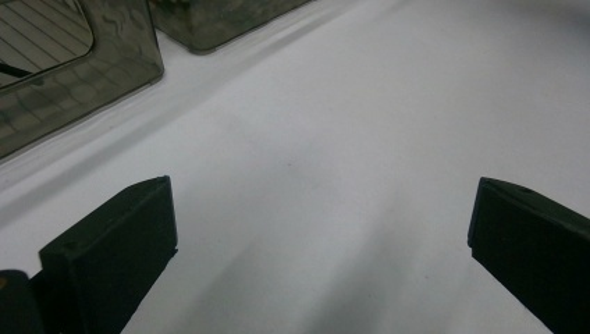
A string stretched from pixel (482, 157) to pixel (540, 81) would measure 4.9 inches.
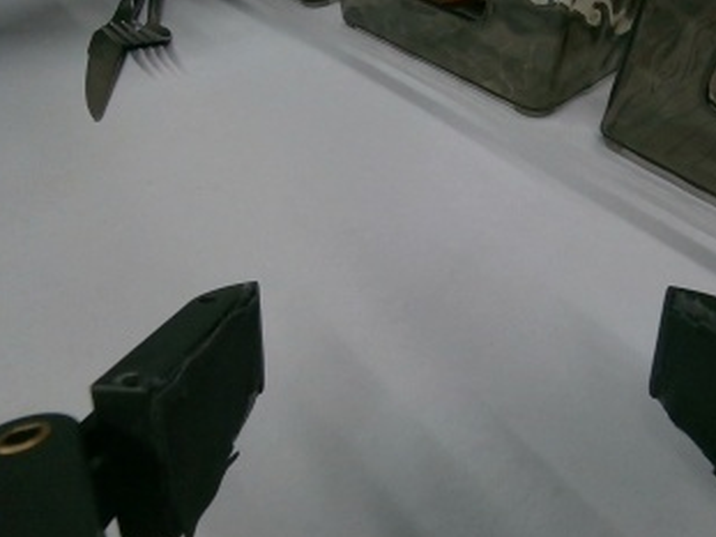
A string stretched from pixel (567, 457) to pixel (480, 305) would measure 2.0 inches.
